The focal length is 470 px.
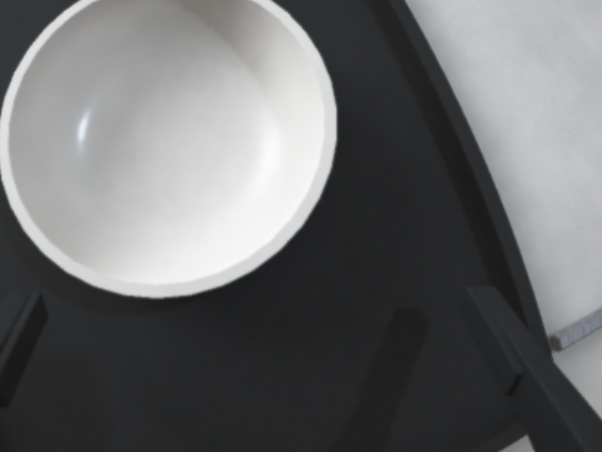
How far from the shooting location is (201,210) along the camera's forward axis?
0.122 metres

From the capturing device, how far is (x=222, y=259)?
11.0 centimetres

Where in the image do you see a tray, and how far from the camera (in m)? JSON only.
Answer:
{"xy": [258, 358], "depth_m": 0.123}

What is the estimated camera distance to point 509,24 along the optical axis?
0.495ft

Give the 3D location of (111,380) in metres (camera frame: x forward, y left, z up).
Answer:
(0.117, 0.051, -0.044)

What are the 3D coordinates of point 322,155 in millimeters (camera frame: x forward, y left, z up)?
(106, -5, 16)

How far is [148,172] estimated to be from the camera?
121mm

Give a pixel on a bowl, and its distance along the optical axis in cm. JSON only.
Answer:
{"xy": [167, 135], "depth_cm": 12.3}

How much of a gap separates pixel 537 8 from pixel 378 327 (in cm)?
13.5

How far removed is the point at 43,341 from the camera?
115 mm

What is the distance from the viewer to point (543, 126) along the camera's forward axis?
5.77 inches

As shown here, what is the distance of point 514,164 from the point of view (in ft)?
0.468

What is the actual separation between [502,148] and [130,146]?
11.6 cm

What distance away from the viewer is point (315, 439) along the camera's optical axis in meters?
0.121
